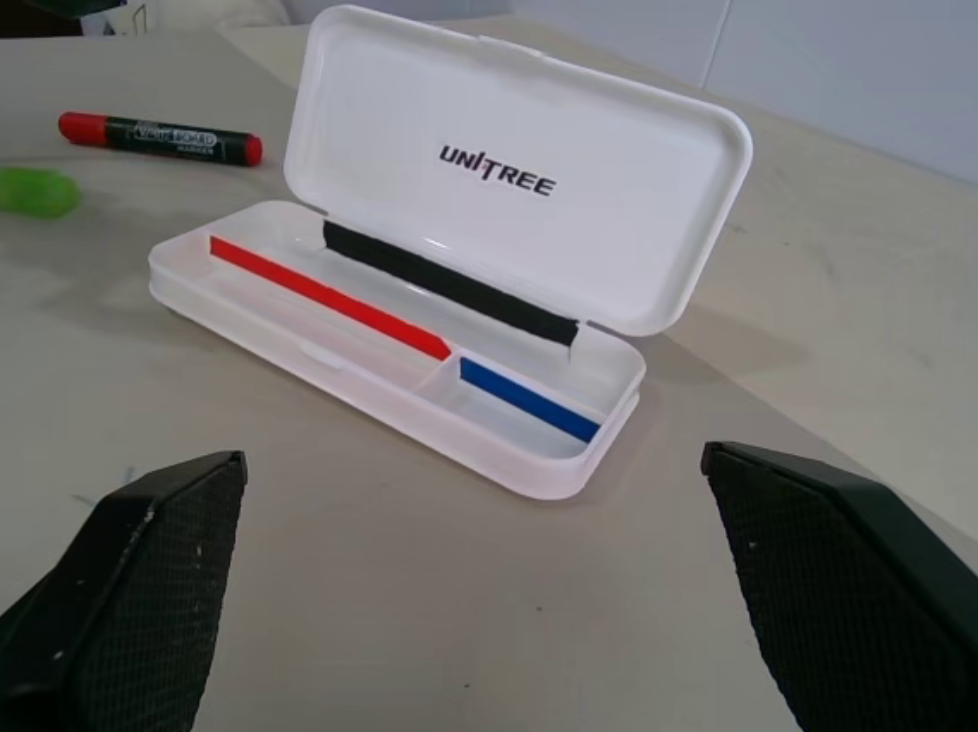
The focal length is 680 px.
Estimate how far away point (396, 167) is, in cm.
28.6
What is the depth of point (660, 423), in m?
0.266
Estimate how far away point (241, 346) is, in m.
0.265
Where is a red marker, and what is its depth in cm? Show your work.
Location: (160, 136)
Edges: (59, 126), (262, 152)
Size in pixels = √((262 − 59)² + (152 − 126)²) = 205 px
True size ≈ 12.1 cm
Depth = focal length × true size ÷ size in pixels = 680 × 12.1 ÷ 205 = 40.1 cm
